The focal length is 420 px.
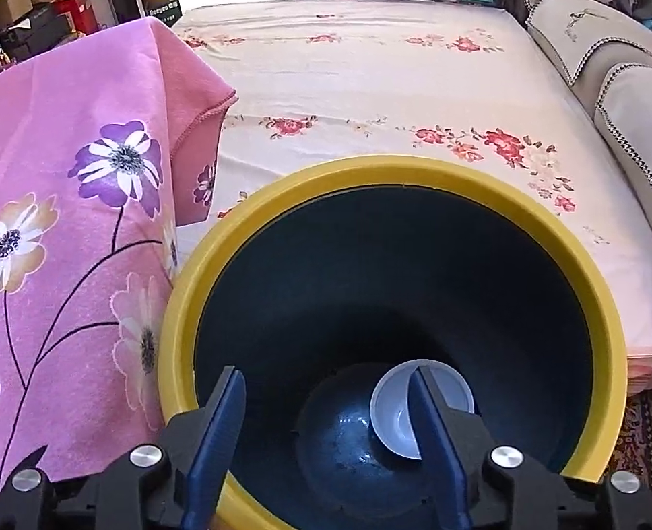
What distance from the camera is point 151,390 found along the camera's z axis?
0.555 ft

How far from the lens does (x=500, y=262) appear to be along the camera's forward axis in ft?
0.81

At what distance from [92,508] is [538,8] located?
198.5cm

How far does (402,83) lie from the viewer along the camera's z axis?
1227 millimetres

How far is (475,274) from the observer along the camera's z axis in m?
0.27

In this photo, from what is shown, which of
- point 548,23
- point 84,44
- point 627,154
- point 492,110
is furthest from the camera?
point 548,23

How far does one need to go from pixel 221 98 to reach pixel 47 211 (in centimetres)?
25.5

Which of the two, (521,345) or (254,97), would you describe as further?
(254,97)

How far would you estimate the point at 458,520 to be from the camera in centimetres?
6.5

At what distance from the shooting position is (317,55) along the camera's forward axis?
1382mm

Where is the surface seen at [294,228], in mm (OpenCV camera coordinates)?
(-19, -22, 252)

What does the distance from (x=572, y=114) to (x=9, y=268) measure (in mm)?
1448

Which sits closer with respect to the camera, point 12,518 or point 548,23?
point 12,518

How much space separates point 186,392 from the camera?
172mm

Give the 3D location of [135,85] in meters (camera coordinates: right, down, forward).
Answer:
(-0.132, -0.125, 0.247)

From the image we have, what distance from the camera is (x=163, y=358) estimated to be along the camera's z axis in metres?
0.18

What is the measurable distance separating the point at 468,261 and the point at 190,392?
0.19 metres
